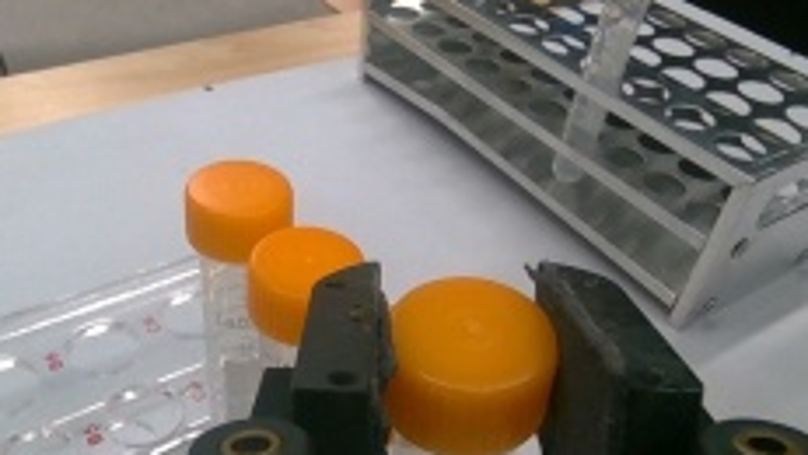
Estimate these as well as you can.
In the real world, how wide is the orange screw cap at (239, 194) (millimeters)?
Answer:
20 millimeters
